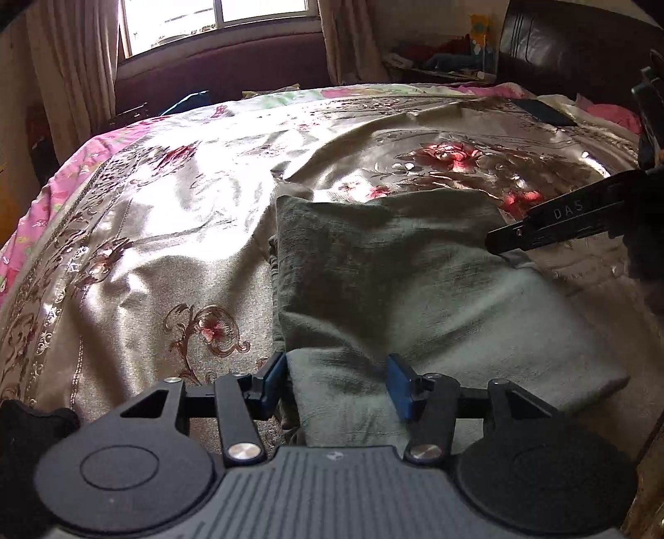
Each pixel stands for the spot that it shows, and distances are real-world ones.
- the point at 155,266 / the point at 527,192 distance: 411 millimetres
- viewer distance to the point at 155,266: 228 millimetres
- the point at 470,155 z distance from camera: 393 millimetres
- Euclidean distance the point at 222,335 to the point at 74,343: 141 millimetres
- depth of the point at 527,192: 314 millimetres
